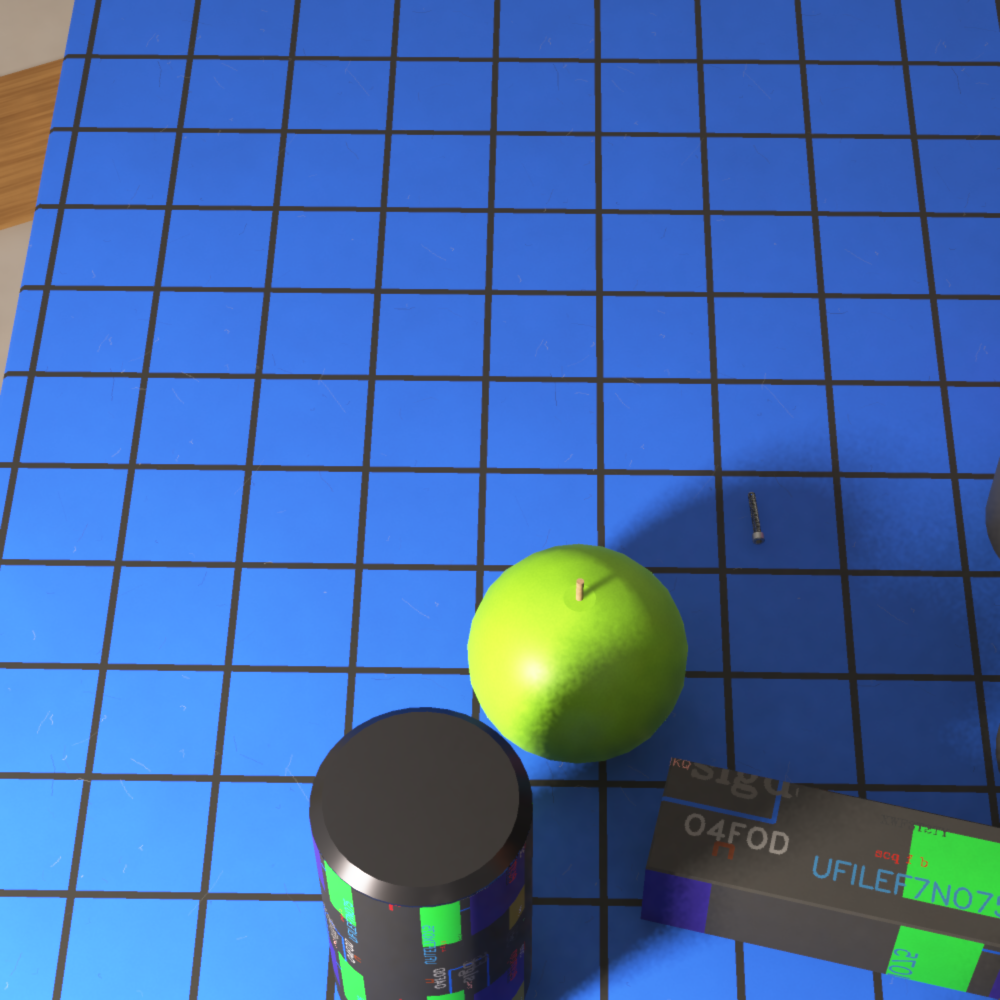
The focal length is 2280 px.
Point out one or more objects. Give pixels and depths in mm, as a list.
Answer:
- can (425, 859): 657 mm

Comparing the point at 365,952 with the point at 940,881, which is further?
the point at 940,881

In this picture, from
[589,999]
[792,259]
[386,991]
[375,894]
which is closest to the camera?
[375,894]

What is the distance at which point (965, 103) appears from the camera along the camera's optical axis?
3.296 feet

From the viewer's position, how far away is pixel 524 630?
768 mm

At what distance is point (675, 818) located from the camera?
75.6 centimetres

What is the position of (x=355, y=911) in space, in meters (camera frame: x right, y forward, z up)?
(-0.042, 0.669, -0.121)

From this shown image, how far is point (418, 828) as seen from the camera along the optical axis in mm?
663

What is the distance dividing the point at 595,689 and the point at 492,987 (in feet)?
0.350

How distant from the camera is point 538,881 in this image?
786mm

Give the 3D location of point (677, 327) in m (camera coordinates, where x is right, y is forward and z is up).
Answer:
(0.072, 0.931, 0.070)

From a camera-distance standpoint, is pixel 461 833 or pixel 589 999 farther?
pixel 589 999

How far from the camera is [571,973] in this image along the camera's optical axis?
767mm

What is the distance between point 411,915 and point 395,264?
36.7 cm

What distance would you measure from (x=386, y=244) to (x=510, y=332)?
0.233 feet

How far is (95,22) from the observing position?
1039 millimetres

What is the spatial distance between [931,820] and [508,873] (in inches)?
6.61

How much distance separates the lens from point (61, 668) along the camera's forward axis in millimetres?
838
